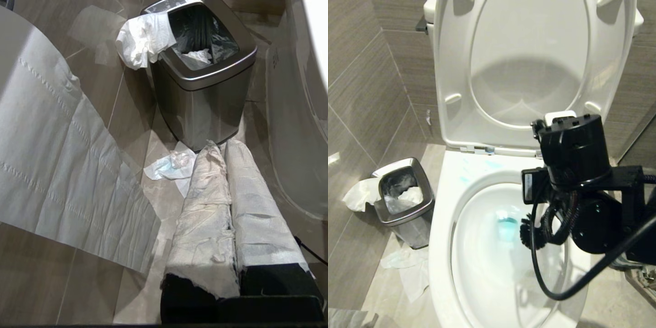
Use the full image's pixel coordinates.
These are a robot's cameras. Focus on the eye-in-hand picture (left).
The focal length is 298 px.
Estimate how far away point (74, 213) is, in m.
0.216
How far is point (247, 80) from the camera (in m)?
0.605
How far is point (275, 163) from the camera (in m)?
0.791
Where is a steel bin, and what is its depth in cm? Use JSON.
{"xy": [203, 91], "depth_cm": 56.9}
